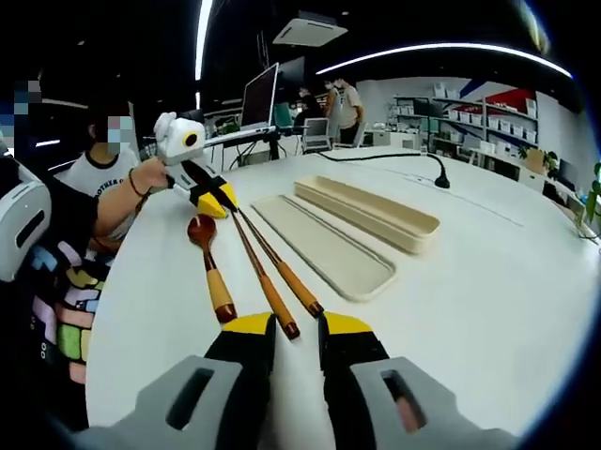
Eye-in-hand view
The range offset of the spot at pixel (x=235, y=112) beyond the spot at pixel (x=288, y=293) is 4.725m.
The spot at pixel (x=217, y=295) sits 0.134m from the camera.
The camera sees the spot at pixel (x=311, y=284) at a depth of 0.153m.
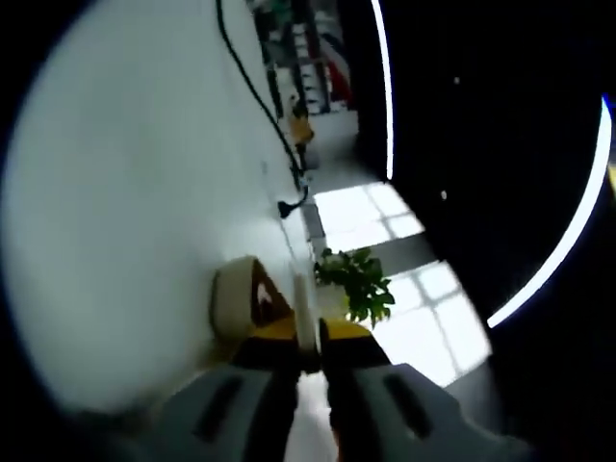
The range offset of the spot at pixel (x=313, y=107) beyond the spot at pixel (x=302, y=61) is 0.838m.
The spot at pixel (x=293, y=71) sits 3.380m from the camera.
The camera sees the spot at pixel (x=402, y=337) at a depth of 2.073m.
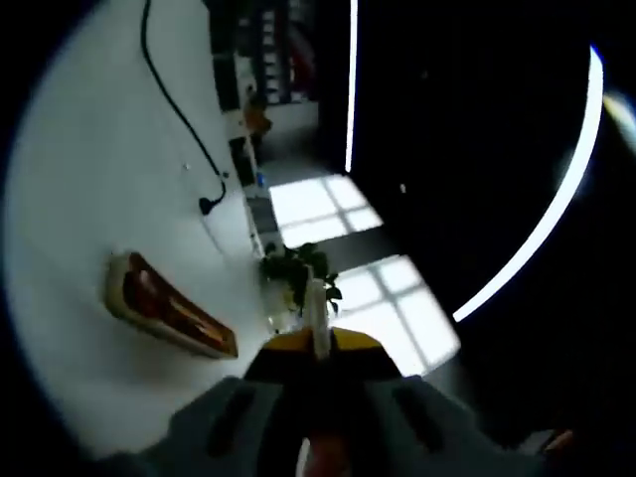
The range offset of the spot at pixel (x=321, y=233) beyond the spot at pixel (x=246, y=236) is 2.809m.
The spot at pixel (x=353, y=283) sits 2.841m from the camera.
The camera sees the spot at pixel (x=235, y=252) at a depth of 0.427m.
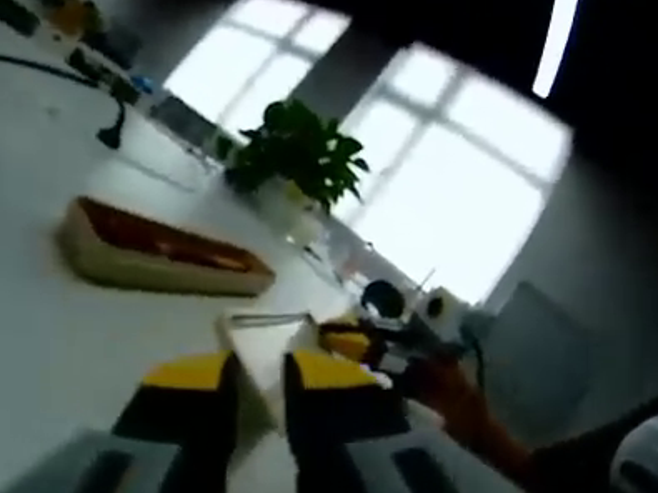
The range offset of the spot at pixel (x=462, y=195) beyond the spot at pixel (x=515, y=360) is 0.472m.
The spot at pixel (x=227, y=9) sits 3.534m from the camera.
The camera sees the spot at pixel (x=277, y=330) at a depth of 0.298m.
